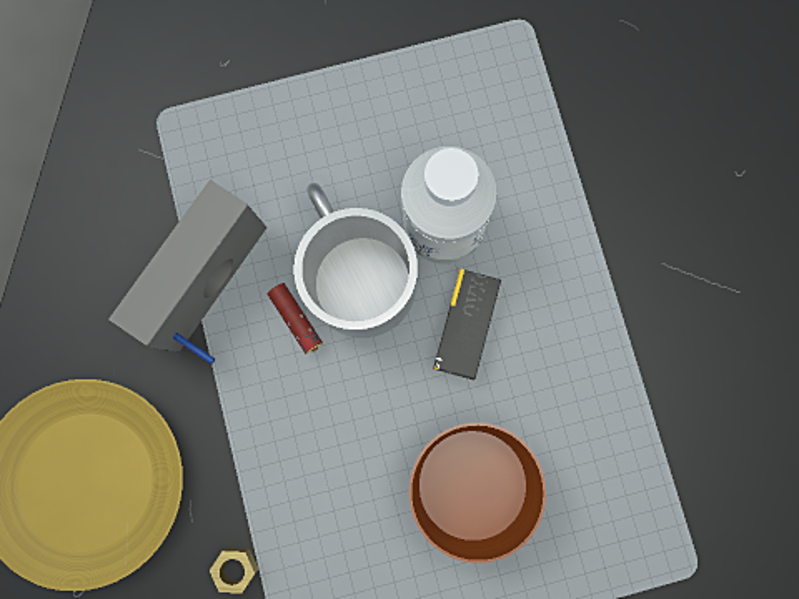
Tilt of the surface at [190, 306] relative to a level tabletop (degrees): 90
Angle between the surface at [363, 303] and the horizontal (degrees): 0
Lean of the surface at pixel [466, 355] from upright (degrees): 90
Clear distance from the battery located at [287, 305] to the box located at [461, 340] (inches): 3.1
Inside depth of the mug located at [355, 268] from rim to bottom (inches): 2.4
